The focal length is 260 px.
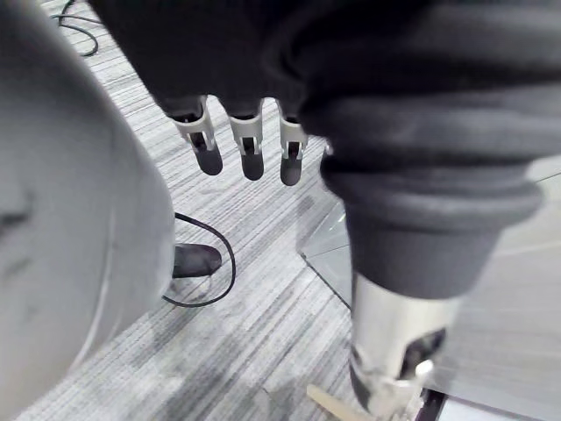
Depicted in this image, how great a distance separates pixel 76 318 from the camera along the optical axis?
136 millimetres

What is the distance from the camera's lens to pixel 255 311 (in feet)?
1.957

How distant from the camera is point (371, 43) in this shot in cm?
4.2

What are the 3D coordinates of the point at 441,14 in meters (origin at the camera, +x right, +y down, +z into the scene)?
(0.020, -0.026, 0.034)

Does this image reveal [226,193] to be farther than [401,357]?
Yes

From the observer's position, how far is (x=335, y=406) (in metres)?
0.512

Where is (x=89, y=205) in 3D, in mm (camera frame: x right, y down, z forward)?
(-96, -6, 130)

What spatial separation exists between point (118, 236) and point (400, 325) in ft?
0.510

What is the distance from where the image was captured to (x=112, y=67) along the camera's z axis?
2.053 feet

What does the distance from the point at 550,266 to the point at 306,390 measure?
0.513m

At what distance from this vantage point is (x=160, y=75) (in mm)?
69

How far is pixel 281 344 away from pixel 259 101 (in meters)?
0.606

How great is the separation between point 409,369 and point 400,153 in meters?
0.063

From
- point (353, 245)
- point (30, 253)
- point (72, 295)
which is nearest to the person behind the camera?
point (353, 245)

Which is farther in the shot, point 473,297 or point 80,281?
point 473,297

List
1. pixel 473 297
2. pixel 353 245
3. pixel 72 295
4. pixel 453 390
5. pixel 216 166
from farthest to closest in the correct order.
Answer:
pixel 453 390 > pixel 473 297 > pixel 216 166 > pixel 72 295 > pixel 353 245

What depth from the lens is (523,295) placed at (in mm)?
322

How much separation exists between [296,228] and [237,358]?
0.330 metres

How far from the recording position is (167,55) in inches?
2.42

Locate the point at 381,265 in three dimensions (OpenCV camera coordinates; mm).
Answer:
(22, 11, 61)

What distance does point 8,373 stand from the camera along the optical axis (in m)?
0.111

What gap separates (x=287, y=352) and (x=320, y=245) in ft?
0.833
